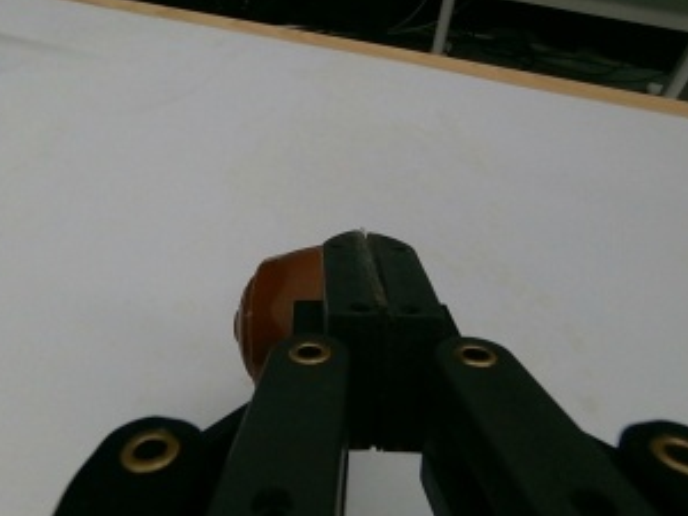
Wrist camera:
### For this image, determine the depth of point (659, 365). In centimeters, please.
~20.5 centimeters

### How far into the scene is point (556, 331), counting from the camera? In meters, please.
~0.213 meters

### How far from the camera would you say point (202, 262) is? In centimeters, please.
~22.3 centimeters

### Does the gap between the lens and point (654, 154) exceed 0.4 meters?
no

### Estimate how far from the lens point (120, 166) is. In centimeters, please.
~26.4 centimeters

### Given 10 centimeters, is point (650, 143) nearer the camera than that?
no

